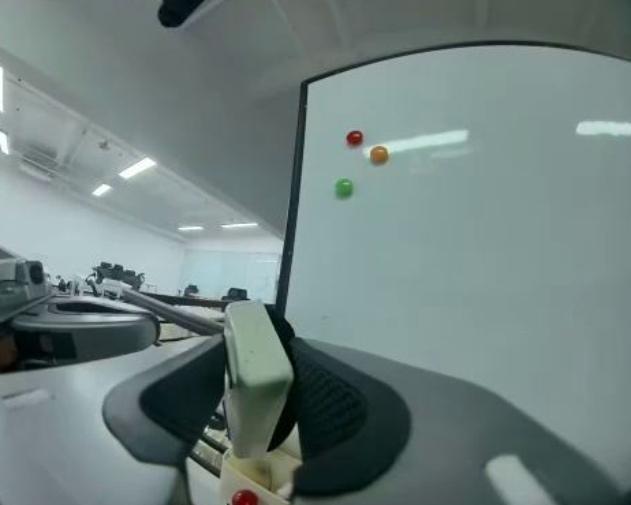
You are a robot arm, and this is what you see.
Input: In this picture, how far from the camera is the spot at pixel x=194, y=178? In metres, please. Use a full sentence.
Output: The depth of the spot at pixel x=194, y=178 is 1.69 metres.
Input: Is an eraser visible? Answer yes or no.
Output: Yes.
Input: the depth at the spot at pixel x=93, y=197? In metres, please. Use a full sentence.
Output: The spot at pixel x=93, y=197 is at a depth of 2.86 metres.
